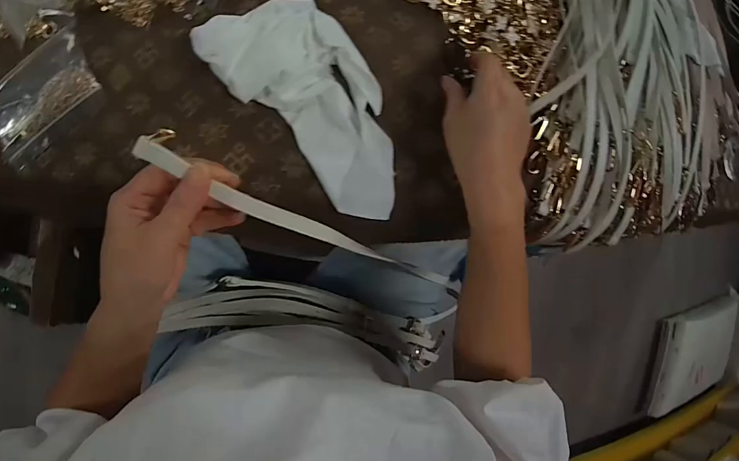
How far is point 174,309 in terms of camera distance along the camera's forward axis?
1.388 feet

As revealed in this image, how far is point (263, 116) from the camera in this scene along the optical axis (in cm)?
31.9

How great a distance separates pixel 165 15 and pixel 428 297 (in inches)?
19.22

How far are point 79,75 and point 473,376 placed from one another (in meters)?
0.460

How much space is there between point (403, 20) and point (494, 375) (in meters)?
0.336

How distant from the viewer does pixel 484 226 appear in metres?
0.300

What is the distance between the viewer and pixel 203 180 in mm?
223

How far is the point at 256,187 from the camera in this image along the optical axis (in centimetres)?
31.8

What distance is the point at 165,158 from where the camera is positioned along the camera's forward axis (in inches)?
8.49

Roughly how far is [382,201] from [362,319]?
19.3 centimetres

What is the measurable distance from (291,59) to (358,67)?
0.191 ft

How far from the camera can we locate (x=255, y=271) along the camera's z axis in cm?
60.0

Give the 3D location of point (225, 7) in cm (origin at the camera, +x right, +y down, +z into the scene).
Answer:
(-12.4, -20.2, 30.8)

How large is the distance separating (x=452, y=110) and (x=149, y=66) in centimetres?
26.8

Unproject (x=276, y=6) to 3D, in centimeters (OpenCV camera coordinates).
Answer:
(-7.3, -19.1, 30.0)

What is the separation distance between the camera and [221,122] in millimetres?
313

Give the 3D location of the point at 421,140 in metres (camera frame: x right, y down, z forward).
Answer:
(0.047, -0.077, 0.346)

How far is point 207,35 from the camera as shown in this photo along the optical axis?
27.9 centimetres
